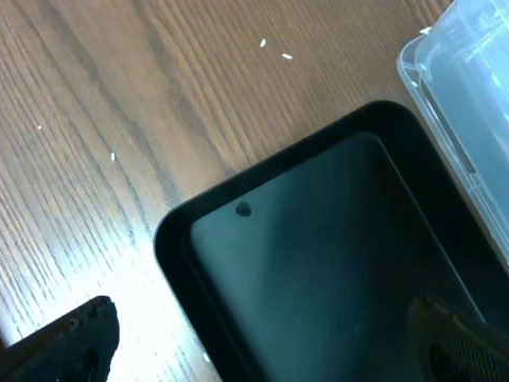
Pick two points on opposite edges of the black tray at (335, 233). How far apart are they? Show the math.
Physical span: about 19.7 cm
Edge pixels: (214, 363), (475, 223)
Span in pixels = sqrt((475 - 214)^2 + (363 - 223)^2) = 296 px
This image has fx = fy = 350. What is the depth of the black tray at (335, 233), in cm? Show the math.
Depth = focal length * physical span / span in pixels = 350 * 19.7 / 296 = 23.3 cm
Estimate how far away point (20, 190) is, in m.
0.25
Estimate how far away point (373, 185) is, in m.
0.26
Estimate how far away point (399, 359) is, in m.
0.25
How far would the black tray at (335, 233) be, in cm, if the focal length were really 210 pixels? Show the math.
Depth = focal length * physical span / span in pixels = 210 * 19.7 / 296 = 14.0 cm
